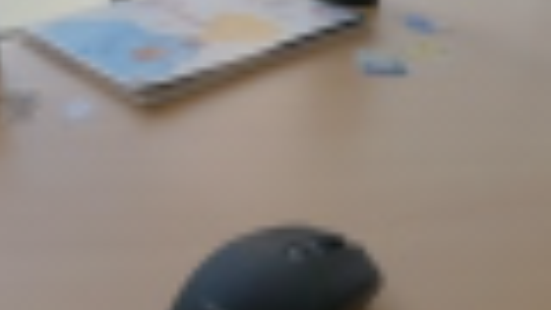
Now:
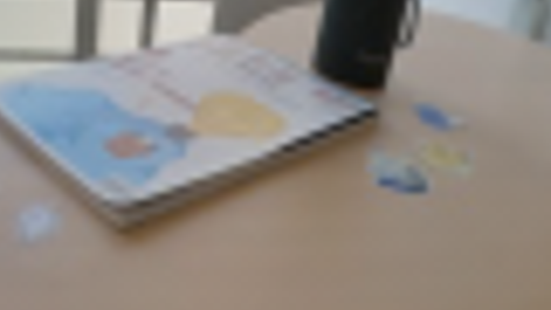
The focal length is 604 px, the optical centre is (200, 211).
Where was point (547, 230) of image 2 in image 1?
[519, 103]
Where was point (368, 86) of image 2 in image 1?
[361, 3]
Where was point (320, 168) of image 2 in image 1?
[313, 63]
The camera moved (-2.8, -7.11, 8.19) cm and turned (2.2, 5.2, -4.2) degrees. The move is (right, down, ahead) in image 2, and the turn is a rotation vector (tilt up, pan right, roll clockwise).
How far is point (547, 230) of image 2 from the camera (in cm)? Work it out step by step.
In image 1: (519, 103)
Lens distortion: too large to triangulate
Depth ≈ 40.7 cm
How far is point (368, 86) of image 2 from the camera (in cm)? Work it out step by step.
In image 1: (361, 3)
Lens distortion: too large to triangulate
Depth ≈ 56.9 cm
